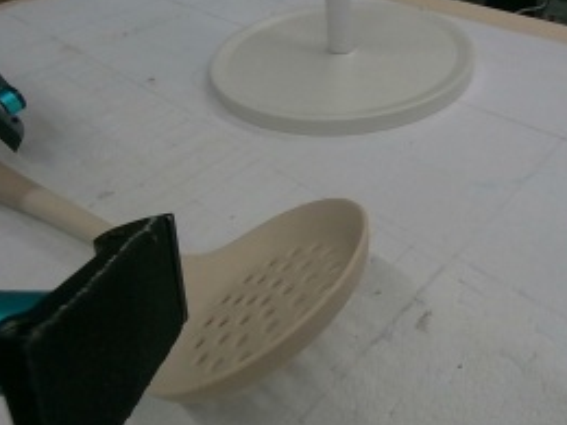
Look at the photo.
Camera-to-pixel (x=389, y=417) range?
16.8 cm.
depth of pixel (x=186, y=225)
26.4 cm.
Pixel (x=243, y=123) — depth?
33.2 cm.
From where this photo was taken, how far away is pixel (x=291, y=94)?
33.0 cm.
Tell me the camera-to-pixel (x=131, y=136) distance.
34.1 cm.
